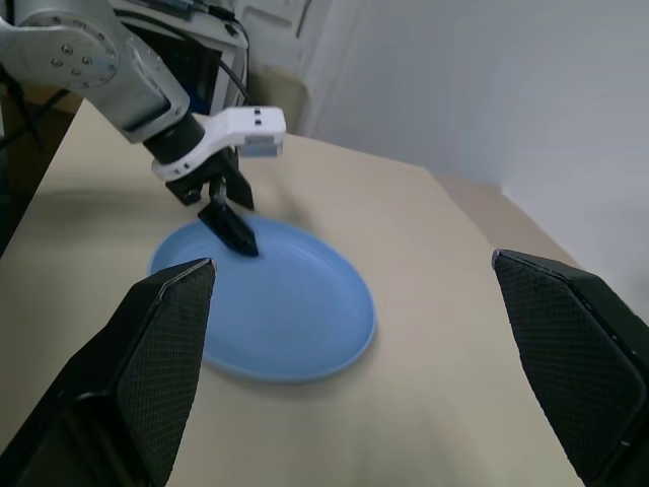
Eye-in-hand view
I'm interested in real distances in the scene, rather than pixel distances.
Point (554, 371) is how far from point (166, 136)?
Looks like 12.9 inches.

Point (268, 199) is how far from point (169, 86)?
Looks like 7.8 inches.

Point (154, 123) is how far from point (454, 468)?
Looks like 13.6 inches.

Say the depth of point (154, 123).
Maybe 12.4 inches.

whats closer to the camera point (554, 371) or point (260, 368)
Looks like point (554, 371).

